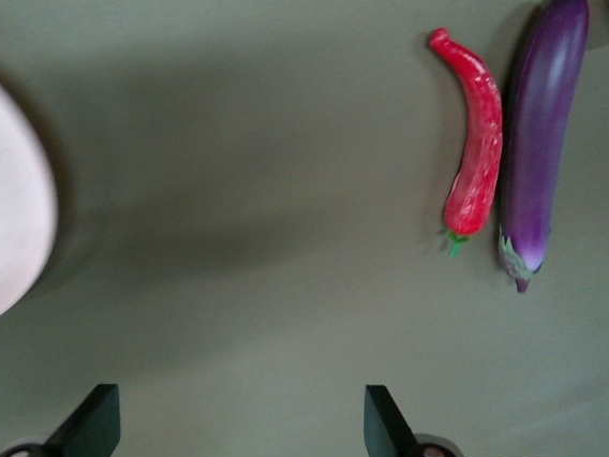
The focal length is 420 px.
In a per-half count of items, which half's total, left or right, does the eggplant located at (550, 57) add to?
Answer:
right
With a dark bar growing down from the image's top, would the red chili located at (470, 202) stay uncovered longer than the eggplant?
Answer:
yes
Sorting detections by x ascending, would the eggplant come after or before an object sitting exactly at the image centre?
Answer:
after
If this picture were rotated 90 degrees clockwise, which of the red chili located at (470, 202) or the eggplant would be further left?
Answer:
the red chili
